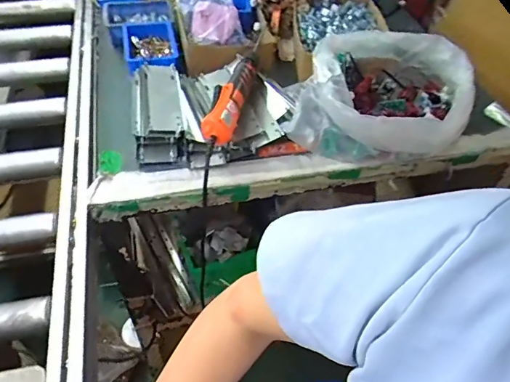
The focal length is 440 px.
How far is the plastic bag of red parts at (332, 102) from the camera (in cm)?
77.4
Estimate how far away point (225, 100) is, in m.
0.708
